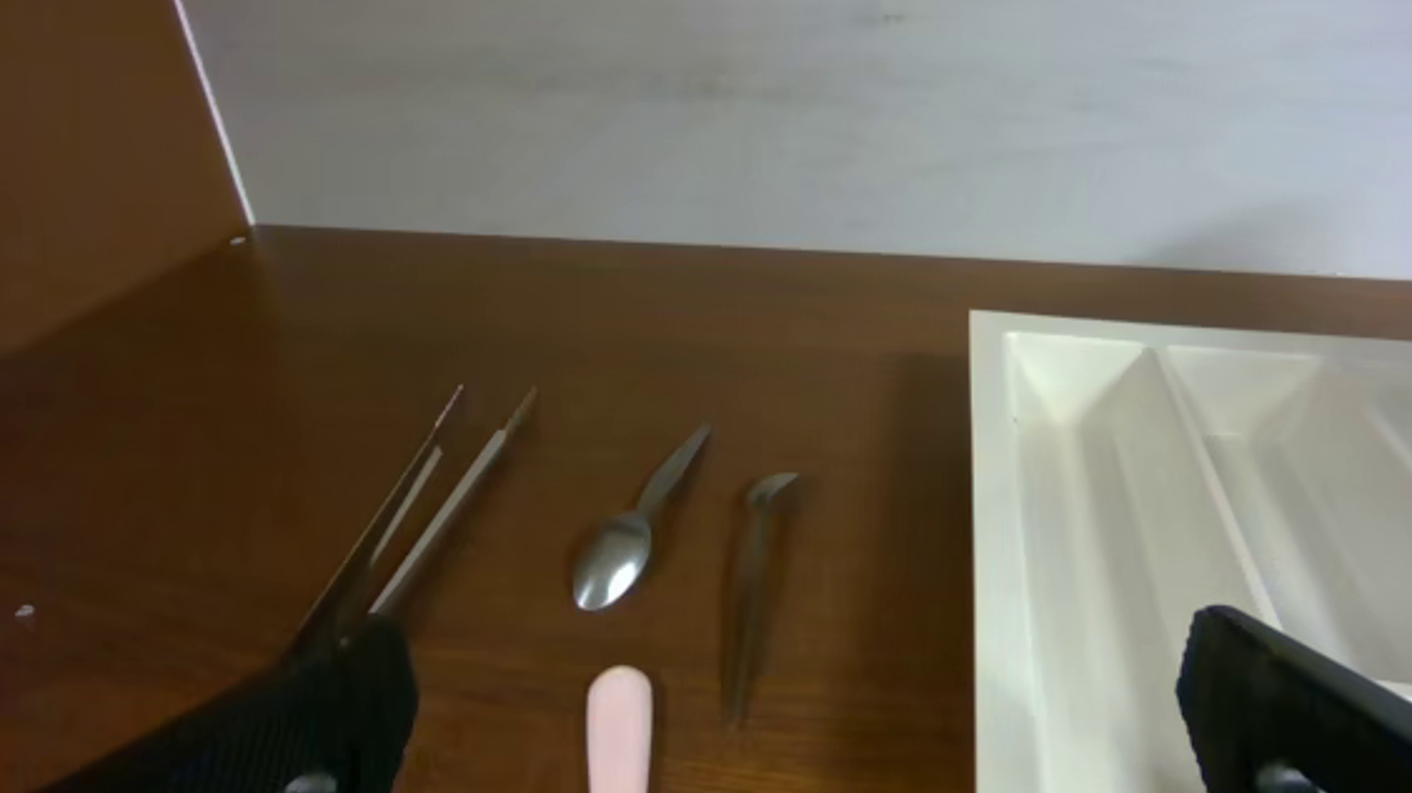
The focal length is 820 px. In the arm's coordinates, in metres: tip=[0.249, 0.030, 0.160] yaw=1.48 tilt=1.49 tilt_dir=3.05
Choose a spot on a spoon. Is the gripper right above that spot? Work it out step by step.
Spoon: pixel (614, 561)
Spot straight below the gripper: below the picture
Error right in the picture ≈ -0.076 m
Error up in the picture ≈ 0.182 m
Picture right, in the arm's axes = (cos(yaw), sin(yaw)) = (cos(1.48), sin(1.48)) = (0.091, 0.996)
Picture up, in the arm's axes = (-sin(yaw), cos(yaw)) = (-0.996, 0.091)
Move = error right × picture right + error up × picture up = -0.076 × (0.091, 0.996) + 0.182 × (-0.996, 0.091) = (-0.188, -0.059) m
Goal = tip + move = (0.249, 0.030) + (-0.188, -0.059) = (0.061, -0.029) m
Distance to move = √((-0.188)² + (-0.059)²) = 0.197 m
Lined up (within 0.02 m)? 0.197 ≥ 0.02, so no
